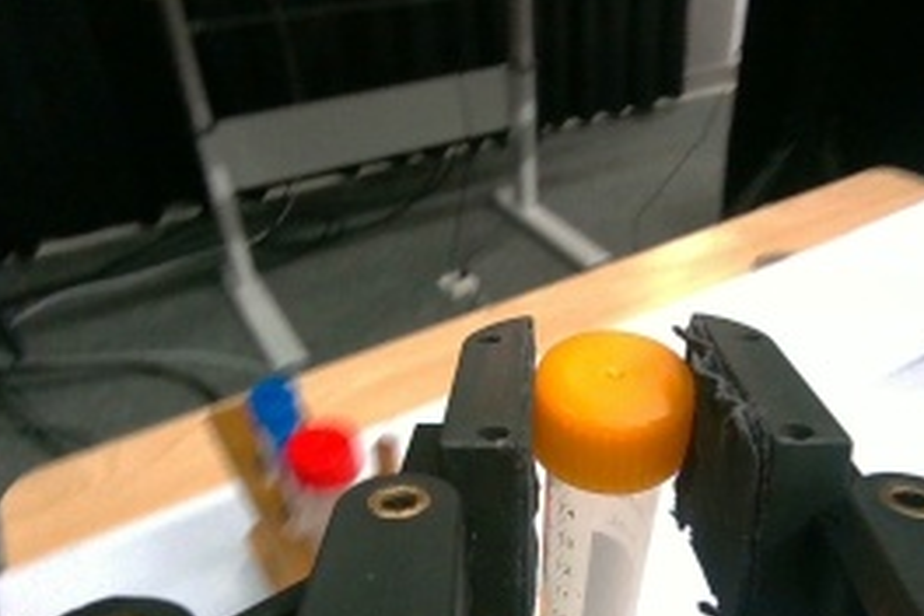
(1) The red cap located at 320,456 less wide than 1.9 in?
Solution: yes
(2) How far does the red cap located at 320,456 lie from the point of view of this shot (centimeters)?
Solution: 21 cm
